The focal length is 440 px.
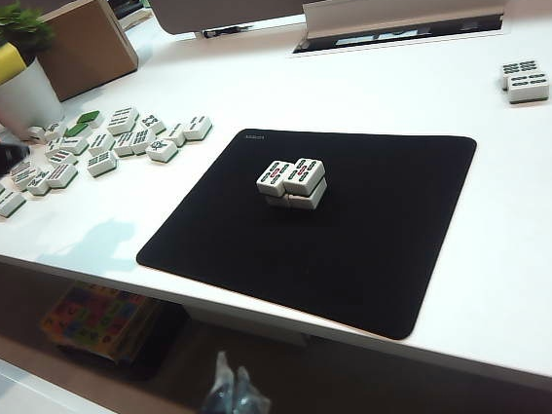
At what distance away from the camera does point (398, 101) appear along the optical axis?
0.652 m

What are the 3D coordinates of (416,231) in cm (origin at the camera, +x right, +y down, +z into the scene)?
(14.8, 2.6, 46.9)

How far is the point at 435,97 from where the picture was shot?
630 mm

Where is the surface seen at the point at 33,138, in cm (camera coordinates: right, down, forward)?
(-52.6, -14.8, 96.6)

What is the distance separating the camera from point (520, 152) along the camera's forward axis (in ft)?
1.656

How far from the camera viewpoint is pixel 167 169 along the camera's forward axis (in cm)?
71.9

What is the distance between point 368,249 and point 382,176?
11.6cm

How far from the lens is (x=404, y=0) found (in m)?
0.816

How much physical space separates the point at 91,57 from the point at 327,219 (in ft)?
2.674

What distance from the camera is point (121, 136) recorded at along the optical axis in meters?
0.807

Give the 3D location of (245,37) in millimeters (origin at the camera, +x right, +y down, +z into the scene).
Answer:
(-70, -392, 1028)

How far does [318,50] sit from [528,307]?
635 millimetres

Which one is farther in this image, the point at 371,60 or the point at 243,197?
the point at 371,60

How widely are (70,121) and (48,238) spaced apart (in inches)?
16.07

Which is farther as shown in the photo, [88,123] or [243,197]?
[88,123]

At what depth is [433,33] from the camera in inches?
30.14

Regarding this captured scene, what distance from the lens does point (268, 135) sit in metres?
0.693

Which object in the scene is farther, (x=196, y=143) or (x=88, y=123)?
(x=88, y=123)

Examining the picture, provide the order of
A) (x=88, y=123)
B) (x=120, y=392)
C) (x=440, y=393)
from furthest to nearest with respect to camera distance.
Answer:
1. (x=120, y=392)
2. (x=440, y=393)
3. (x=88, y=123)

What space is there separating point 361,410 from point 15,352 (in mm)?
1289

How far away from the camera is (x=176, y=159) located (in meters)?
0.733

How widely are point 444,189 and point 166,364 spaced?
1.158 meters

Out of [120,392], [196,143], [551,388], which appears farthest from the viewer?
[120,392]
